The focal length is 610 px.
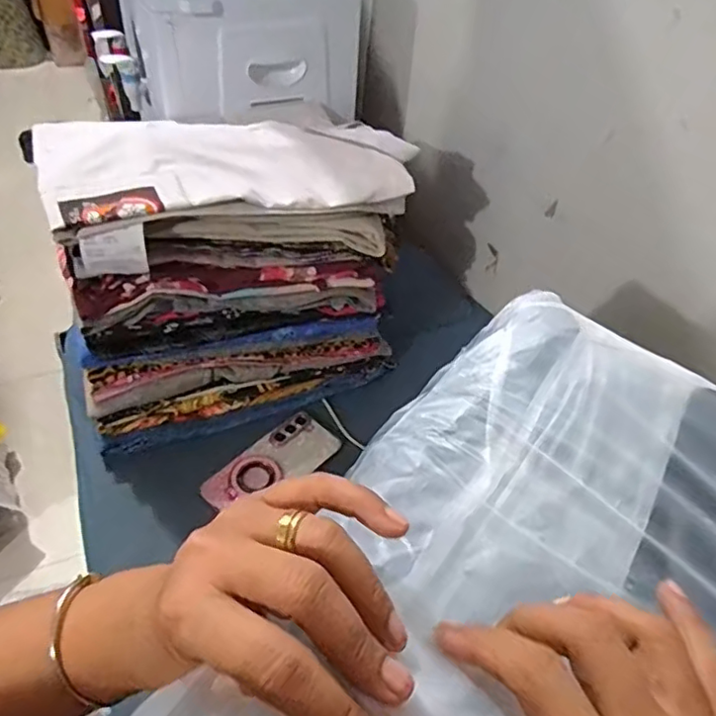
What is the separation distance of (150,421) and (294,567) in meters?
0.547

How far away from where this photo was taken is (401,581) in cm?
24.9

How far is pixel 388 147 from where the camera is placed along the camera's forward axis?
0.699 meters

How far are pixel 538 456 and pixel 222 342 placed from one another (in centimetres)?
43.8

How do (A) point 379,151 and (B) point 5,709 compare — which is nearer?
(B) point 5,709

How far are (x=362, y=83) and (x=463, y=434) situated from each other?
37.41 inches

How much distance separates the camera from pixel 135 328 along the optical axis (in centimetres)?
64.0

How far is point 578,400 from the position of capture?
0.352 metres

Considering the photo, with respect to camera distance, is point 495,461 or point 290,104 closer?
point 495,461

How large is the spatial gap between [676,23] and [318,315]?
449 mm

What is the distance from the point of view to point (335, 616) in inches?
7.78

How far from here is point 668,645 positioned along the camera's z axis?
0.690ft

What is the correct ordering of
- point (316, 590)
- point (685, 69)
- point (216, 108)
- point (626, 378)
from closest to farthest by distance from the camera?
point (316, 590), point (626, 378), point (685, 69), point (216, 108)

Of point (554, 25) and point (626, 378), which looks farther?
point (554, 25)

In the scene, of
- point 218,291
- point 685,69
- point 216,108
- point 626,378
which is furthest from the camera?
point 216,108

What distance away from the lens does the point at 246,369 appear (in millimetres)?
719

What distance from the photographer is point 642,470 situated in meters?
0.327

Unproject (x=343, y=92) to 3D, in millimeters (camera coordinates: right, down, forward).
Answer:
(-20, -378, 863)

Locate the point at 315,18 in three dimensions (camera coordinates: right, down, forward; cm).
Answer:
(-5.5, -44.2, 78.9)

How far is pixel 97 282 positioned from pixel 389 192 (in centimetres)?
31.6

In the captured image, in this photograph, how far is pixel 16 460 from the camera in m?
1.550

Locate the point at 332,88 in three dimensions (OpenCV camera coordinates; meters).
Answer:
(-0.035, -0.378, 0.852)

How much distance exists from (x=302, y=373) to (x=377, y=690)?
1.897 ft
